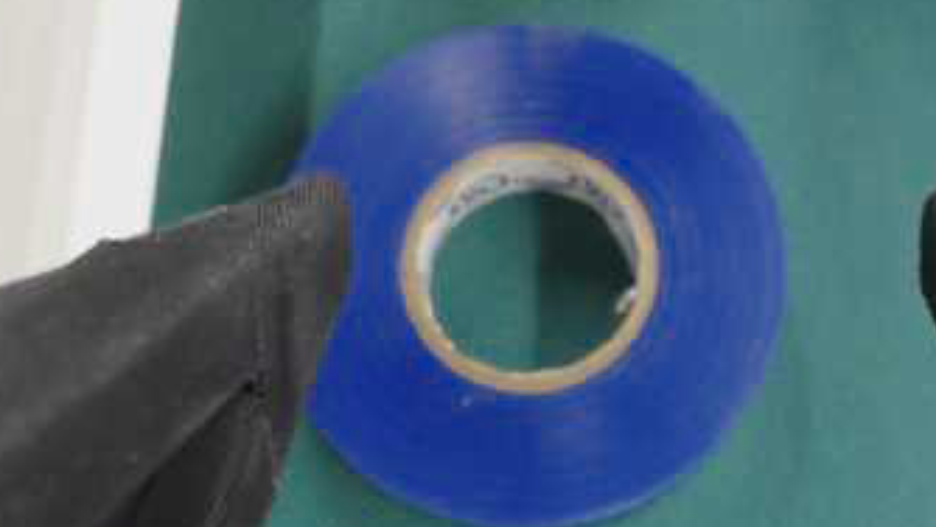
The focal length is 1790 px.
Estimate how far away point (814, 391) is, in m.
0.270
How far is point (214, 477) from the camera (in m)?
0.127
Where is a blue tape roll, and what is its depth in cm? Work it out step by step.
Position in the image: (483, 116)
Endpoints: (532, 30), (555, 525)
Apparent size = √((555 − 532)² + (525 − 30)²) = 496 px
True size ≈ 7.3 cm
Depth = focal length × true size / apparent size = 1790 × 7.3 / 496 = 26.3 cm
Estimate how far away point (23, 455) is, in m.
0.085
